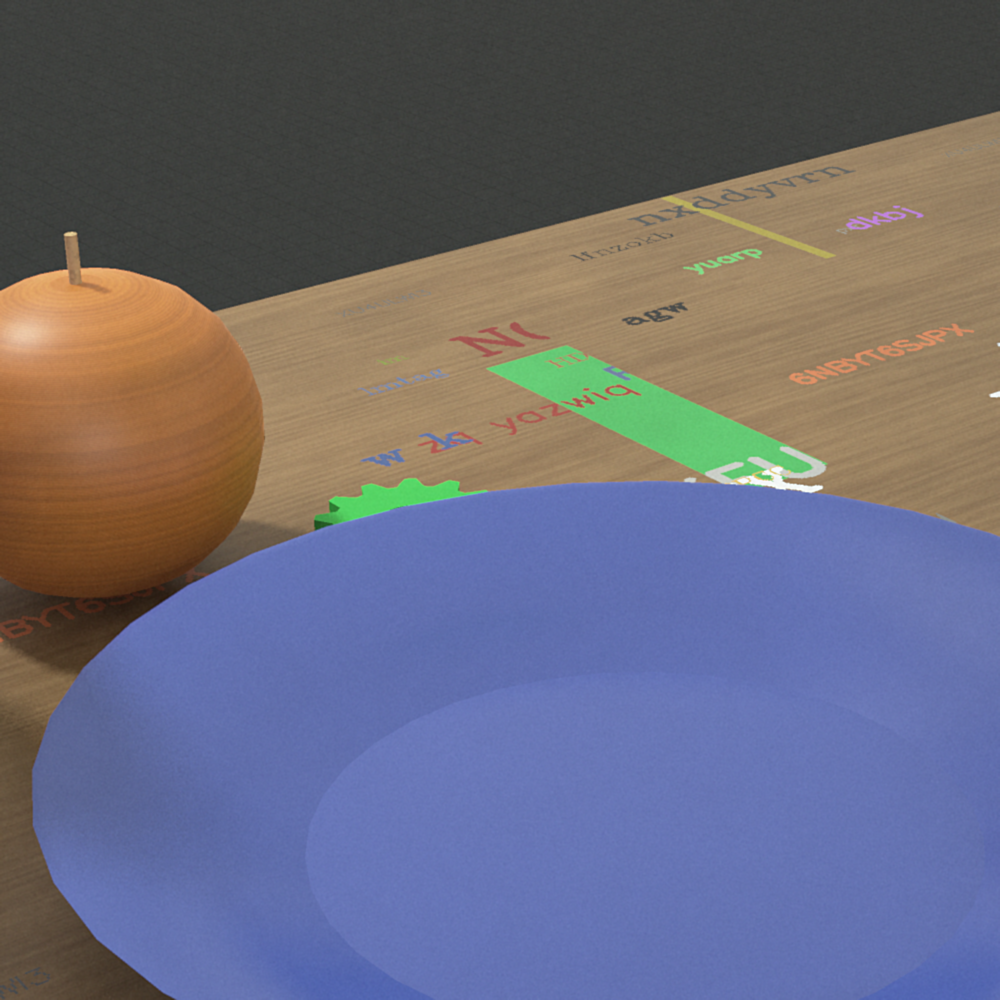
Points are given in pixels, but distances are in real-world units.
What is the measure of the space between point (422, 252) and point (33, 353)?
216.6 centimetres

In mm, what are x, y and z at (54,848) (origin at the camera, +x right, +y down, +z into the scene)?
(-68, 53, 374)

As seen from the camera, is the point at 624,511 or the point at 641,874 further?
the point at 624,511

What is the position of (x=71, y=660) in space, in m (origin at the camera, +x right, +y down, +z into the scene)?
(-0.084, 0.032, 0.482)

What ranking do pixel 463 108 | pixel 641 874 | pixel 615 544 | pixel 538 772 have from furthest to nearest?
pixel 463 108
pixel 615 544
pixel 538 772
pixel 641 874

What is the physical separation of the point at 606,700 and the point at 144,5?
341.5cm

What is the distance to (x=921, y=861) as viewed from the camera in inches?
15.78

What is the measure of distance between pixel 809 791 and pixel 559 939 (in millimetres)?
61

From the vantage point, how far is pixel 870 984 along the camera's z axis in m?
0.37

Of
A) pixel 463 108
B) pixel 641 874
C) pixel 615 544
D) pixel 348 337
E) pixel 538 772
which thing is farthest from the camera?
pixel 463 108

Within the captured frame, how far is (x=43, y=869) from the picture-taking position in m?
0.41

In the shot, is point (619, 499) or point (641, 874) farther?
point (619, 499)

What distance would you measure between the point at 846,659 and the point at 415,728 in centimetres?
8.1

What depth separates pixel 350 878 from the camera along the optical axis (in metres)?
0.40

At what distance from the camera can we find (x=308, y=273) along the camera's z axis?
257.3 cm

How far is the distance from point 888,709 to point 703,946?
8.0cm

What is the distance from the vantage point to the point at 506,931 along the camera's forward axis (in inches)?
15.20

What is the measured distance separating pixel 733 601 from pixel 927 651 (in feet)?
0.13

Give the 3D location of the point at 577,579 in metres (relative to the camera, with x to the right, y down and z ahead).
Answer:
(0.015, 0.015, 0.477)

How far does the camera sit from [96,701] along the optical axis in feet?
1.37

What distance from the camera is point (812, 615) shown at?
18.34 inches

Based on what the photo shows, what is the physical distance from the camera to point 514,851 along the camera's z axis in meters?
0.41
